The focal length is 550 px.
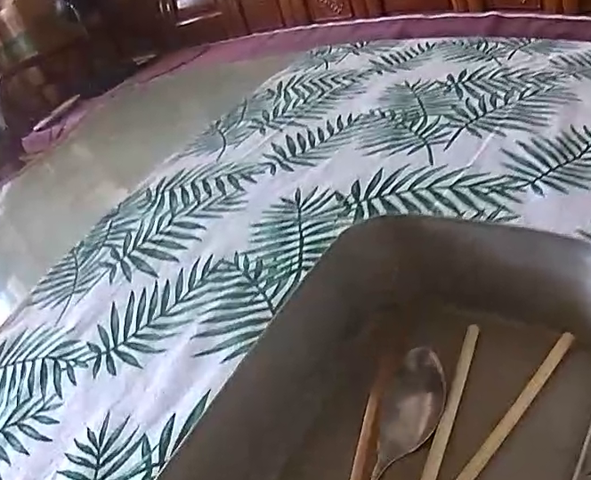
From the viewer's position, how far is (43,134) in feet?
4.705

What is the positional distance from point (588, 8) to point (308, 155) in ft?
3.100

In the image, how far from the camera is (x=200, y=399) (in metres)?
0.261

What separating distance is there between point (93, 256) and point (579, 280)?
0.365 metres

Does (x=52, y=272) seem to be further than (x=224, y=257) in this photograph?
Yes

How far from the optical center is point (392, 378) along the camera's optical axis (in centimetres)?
23.1

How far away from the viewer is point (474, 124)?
414mm

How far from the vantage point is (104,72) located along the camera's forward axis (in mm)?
1716

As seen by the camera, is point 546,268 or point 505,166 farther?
point 505,166

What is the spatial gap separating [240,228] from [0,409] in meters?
0.205

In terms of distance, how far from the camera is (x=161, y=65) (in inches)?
62.62

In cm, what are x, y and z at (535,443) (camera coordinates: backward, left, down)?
(-18.3, -9.1, 7.3)

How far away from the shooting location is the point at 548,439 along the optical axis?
0.182 meters

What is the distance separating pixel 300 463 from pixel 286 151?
0.996 ft

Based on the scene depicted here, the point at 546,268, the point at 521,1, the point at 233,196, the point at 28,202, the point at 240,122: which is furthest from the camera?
the point at 521,1

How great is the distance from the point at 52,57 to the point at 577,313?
180.0 centimetres

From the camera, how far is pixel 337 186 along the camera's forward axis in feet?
1.276

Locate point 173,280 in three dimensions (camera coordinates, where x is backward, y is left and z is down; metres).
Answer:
(-0.358, 0.081, 0.025)

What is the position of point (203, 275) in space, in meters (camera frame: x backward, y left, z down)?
(-0.350, 0.059, 0.022)

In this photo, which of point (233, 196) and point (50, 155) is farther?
point (50, 155)

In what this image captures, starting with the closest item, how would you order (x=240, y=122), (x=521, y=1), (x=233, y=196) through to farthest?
1. (x=233, y=196)
2. (x=240, y=122)
3. (x=521, y=1)

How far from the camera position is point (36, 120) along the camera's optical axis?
161.1 cm

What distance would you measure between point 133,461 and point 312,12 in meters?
1.400
